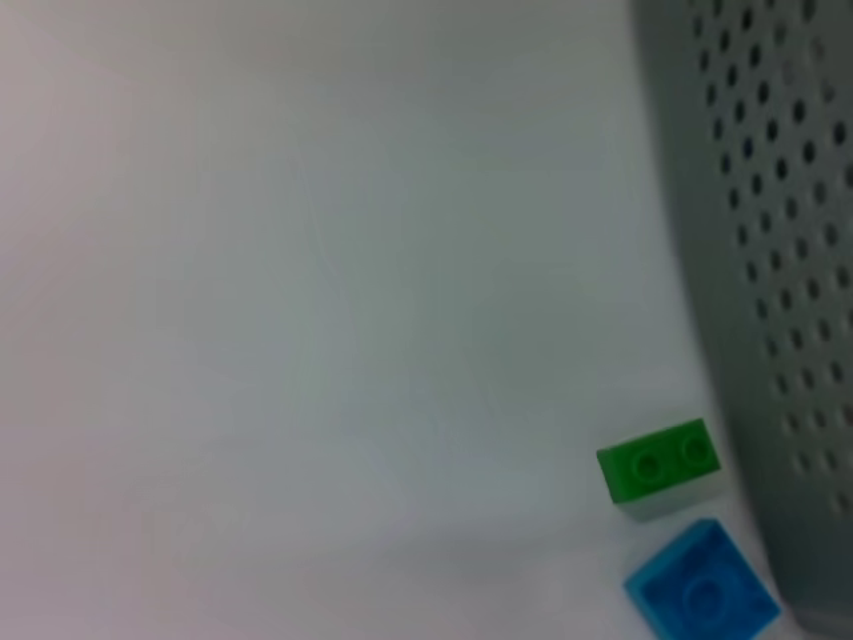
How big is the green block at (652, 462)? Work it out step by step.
Physical span: about 3.2 cm
Endpoints: (606, 478), (712, 443)
Span in pixels = sqrt((712 - 606)^2 + (478 - 443)^2) = 112 px
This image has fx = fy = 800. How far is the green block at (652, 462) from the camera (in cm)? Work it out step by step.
Depth = focal length * physical span / span in pixels = 800 * 3.2 / 112 = 22.9 cm
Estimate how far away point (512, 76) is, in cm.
26.1
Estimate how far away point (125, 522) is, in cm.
20.6
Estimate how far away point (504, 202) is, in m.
0.250
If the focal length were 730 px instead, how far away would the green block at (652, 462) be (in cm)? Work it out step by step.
Depth = focal length * physical span / span in pixels = 730 * 3.2 / 112 = 20.9 cm
